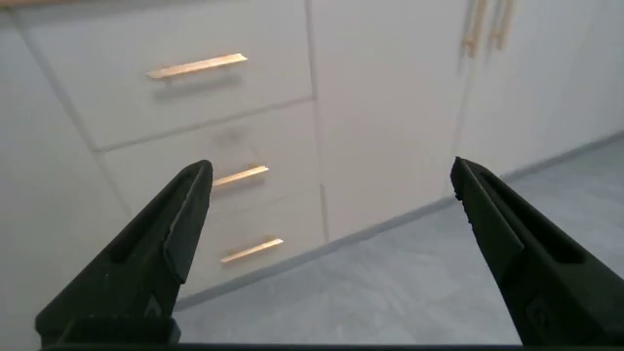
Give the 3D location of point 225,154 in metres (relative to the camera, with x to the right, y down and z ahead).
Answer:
(-0.170, -0.038, 0.639)

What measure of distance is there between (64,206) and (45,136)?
0.465 feet

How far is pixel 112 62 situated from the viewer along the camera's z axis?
471 millimetres

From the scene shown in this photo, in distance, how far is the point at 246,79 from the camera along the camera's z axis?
22.45 inches

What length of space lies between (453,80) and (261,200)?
0.548m

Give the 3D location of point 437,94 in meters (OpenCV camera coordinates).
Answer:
(0.310, -0.196, 0.784)

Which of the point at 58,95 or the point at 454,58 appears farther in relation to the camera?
the point at 454,58

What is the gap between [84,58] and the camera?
45.4 cm

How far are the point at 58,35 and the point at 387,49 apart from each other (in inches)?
21.63

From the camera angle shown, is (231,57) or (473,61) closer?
(231,57)

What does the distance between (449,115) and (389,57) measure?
29.2cm

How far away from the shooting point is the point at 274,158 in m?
0.692

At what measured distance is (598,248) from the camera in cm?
98.9

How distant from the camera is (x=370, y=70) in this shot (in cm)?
66.5

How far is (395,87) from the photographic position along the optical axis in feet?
2.355

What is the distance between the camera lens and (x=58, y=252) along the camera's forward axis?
612mm

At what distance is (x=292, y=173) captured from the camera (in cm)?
73.8

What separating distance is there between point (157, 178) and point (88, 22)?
10.93 inches

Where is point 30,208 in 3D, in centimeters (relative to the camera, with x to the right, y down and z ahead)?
(-48.0, 5.9, 54.3)

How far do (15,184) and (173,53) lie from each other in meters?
0.334
